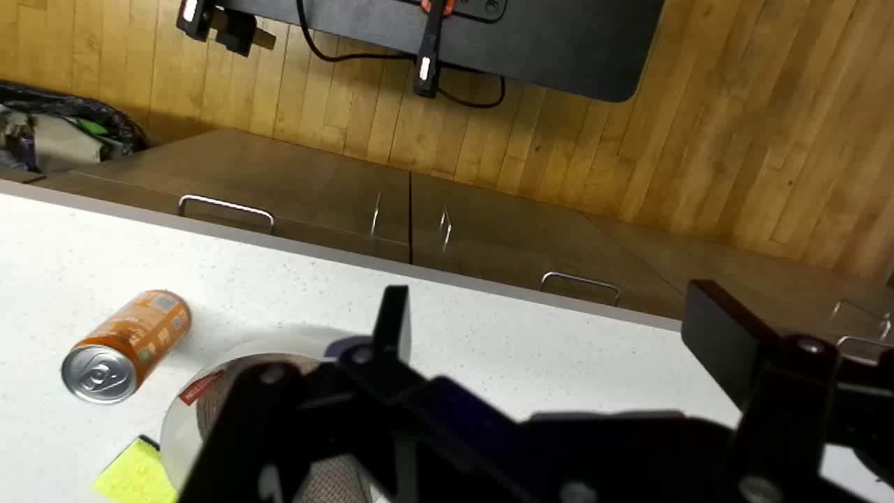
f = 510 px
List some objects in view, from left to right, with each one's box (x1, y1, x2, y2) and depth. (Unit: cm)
- black trash bag: [0, 80, 149, 155]; 111.6 cm
- orange soda can: [61, 290, 191, 404]; 39.3 cm

